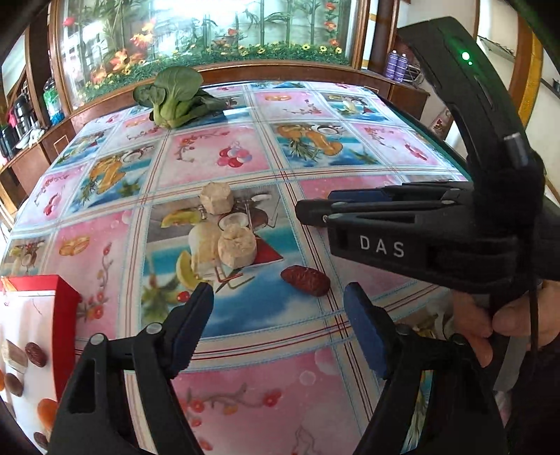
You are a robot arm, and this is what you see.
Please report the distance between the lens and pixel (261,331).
12.0 centimeters.

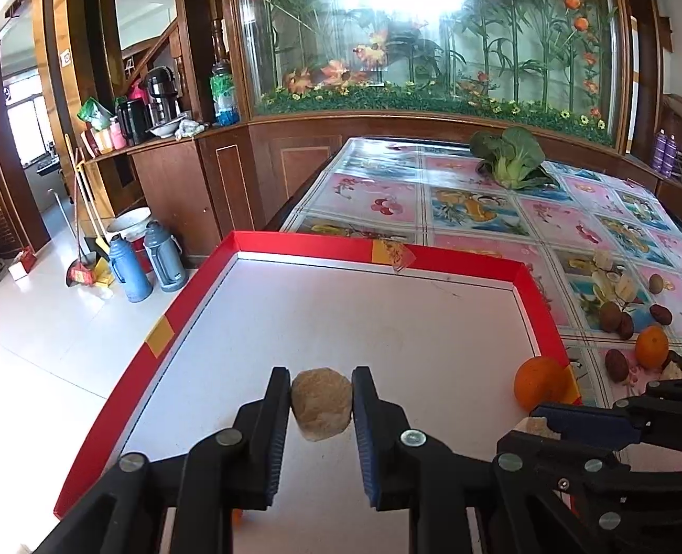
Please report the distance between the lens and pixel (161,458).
13.3 centimeters.

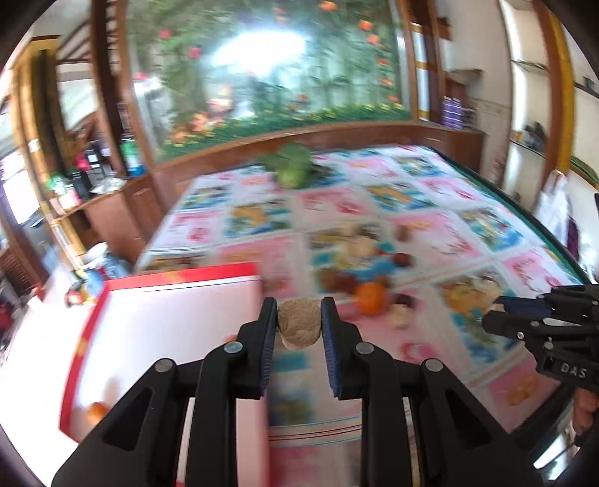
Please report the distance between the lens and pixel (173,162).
118.6 centimeters.

